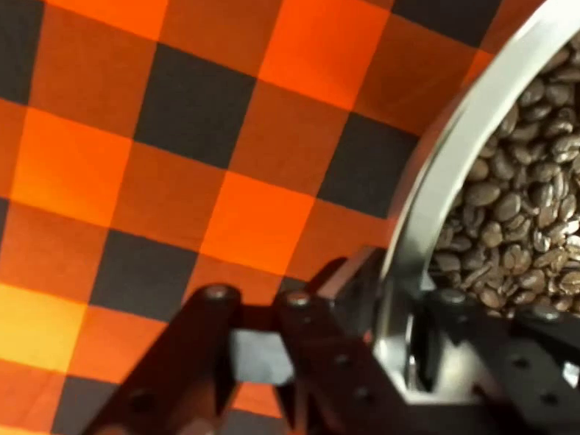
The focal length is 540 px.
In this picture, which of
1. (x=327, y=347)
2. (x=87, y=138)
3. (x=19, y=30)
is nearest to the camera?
(x=327, y=347)

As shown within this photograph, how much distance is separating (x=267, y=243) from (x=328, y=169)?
0.144ft

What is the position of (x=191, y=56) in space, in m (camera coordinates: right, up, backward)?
(-0.038, 0.062, -0.206)

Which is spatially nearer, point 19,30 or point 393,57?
point 19,30

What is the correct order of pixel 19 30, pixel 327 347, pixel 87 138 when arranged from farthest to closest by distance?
pixel 87 138 → pixel 19 30 → pixel 327 347

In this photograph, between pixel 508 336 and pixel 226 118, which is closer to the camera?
pixel 508 336

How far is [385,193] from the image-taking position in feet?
0.798

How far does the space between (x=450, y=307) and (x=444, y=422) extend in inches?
1.63

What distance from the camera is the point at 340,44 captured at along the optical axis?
21.2 cm

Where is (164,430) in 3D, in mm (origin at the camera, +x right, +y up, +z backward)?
(-20, -34, -85)

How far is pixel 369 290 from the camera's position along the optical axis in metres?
0.134

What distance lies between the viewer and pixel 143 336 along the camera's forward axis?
0.259 m

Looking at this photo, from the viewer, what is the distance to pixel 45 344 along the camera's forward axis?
25.2 centimetres

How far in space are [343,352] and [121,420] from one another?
0.041 m

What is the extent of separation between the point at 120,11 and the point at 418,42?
0.378ft

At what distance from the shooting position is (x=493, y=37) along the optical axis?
0.220 metres

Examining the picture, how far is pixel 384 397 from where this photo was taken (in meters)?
0.089

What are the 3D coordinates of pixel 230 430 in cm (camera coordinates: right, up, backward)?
(-1.1, -3.8, -9.6)

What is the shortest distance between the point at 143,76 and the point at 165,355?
0.135 m

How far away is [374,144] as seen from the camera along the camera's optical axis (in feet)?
0.762

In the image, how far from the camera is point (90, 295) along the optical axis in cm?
24.5

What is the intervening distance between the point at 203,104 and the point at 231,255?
0.071m
